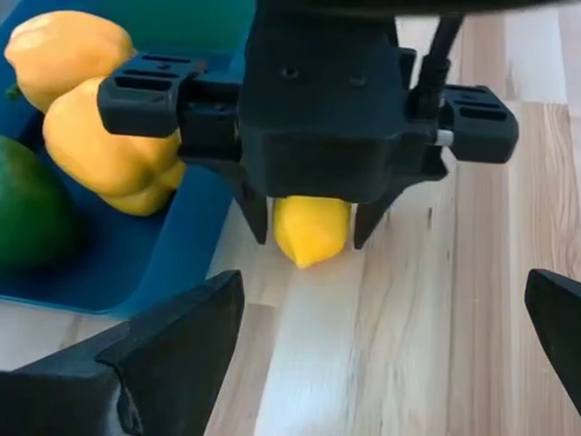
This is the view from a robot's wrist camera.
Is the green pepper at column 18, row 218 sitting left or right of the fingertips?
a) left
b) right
a
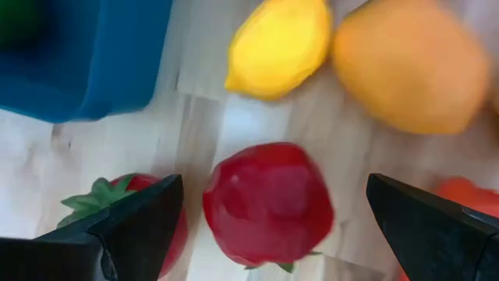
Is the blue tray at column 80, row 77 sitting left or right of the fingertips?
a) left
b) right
a
